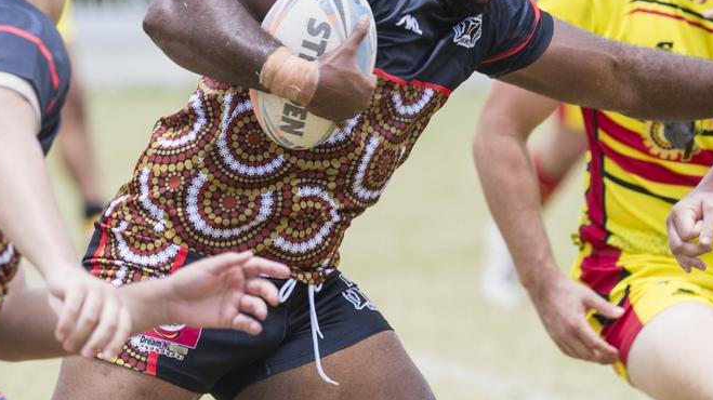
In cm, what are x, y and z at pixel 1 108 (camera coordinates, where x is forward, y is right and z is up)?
(615, -61, 16)

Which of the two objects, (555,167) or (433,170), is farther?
(433,170)

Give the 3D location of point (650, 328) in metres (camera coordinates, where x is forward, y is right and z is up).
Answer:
(8.85, 0.72, -0.31)

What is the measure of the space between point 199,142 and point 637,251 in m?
1.80

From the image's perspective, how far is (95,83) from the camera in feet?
110

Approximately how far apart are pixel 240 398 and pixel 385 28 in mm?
955

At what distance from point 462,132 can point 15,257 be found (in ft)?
71.2

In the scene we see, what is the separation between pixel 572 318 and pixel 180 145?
138cm

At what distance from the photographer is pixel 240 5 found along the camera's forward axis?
7275 mm

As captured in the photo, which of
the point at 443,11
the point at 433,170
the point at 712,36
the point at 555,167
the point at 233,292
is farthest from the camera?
the point at 433,170

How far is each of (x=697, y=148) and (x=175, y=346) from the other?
2.00 m

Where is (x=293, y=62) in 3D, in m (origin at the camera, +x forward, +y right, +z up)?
(6.90, -0.12, 0.26)

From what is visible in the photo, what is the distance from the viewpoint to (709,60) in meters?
8.92

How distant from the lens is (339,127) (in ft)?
25.3

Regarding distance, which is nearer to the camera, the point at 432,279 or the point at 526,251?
the point at 526,251

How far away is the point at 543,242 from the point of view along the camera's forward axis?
362 inches

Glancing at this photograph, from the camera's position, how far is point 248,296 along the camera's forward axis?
21.7ft

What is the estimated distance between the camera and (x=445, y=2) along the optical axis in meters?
8.00

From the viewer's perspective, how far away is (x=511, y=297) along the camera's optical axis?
16715 mm

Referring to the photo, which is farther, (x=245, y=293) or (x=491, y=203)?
(x=491, y=203)

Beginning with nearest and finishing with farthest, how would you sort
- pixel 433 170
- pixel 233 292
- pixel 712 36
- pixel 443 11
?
pixel 233 292 < pixel 443 11 < pixel 712 36 < pixel 433 170

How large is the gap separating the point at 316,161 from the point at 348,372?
19.6 inches

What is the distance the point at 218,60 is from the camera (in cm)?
712
